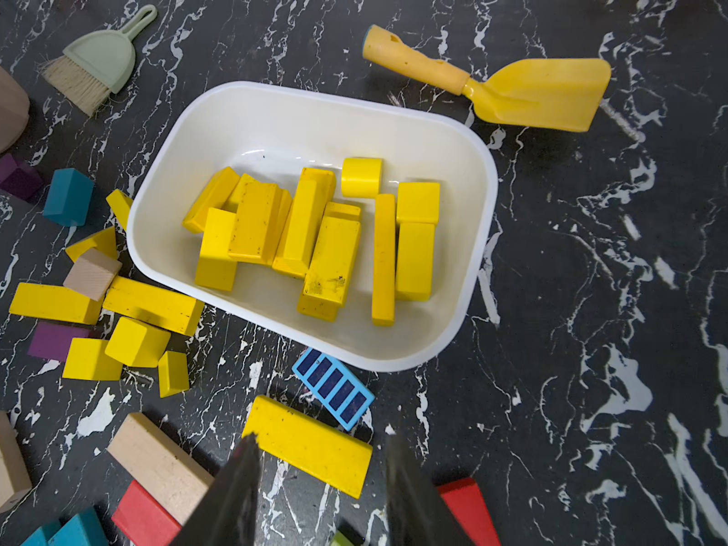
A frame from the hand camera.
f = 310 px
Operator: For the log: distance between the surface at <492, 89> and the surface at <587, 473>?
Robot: They're about 27.9 centimeters apart.
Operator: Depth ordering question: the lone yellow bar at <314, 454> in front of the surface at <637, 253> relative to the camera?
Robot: Yes.
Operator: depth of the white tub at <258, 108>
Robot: Its depth is about 24.8 centimeters.
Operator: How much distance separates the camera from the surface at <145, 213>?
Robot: Depth: 21.5 centimeters.
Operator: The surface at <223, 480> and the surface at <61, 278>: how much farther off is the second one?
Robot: Depth difference is 19.9 centimeters.
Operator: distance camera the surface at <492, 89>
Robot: The camera is 28.8 centimeters from the surface at <492, 89>.
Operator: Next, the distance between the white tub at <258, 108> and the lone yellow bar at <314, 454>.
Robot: approx 25.4 centimeters
